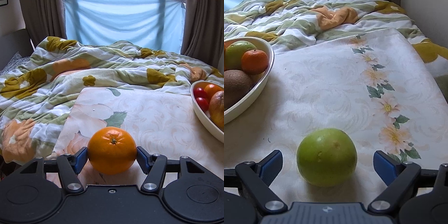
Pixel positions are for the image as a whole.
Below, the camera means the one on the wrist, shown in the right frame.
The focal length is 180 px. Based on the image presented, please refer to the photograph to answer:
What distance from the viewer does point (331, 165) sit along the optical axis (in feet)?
0.42

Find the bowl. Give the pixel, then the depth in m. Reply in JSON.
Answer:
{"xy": [247, 104], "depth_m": 0.187}

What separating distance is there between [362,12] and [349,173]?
0.83 meters

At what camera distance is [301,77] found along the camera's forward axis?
0.794ft

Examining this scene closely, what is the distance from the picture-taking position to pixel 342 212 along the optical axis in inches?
2.13

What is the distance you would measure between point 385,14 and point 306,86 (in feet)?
2.46

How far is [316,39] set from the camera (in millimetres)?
664

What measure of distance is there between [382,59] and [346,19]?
572 mm

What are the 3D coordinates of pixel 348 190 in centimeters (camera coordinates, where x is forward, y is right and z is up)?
(15.2, 1.1, -7.0)

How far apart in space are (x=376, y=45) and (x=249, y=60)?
0.20 metres

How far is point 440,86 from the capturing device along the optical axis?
1.306 feet

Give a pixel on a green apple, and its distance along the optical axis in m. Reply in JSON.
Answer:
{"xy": [327, 157], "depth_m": 0.128}

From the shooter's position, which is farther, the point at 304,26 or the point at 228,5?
the point at 228,5

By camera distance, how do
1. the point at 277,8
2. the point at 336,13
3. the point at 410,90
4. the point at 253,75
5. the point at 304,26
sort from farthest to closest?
the point at 277,8, the point at 336,13, the point at 304,26, the point at 410,90, the point at 253,75

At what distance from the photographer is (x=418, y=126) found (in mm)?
190

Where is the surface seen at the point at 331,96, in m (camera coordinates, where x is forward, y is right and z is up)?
(0.221, -0.006, 0.019)

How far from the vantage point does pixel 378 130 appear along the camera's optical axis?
0.19m

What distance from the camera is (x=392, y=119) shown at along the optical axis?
19.9cm

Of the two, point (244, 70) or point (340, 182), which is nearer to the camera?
point (340, 182)
